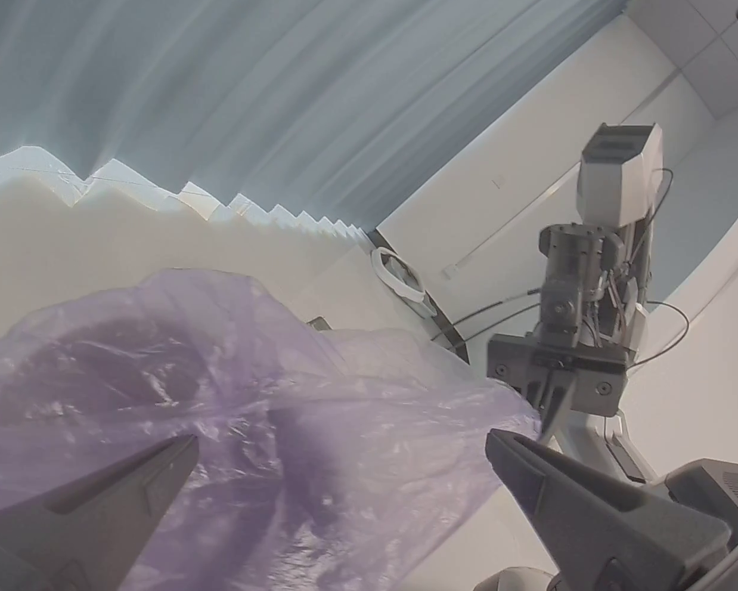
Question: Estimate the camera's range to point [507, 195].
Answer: 1.844 metres

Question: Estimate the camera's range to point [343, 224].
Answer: 1.630 metres

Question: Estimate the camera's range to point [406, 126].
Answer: 1.077 metres

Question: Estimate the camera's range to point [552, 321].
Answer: 0.211 metres

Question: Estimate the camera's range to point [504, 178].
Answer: 1.825 metres

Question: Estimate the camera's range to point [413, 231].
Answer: 2.011 metres

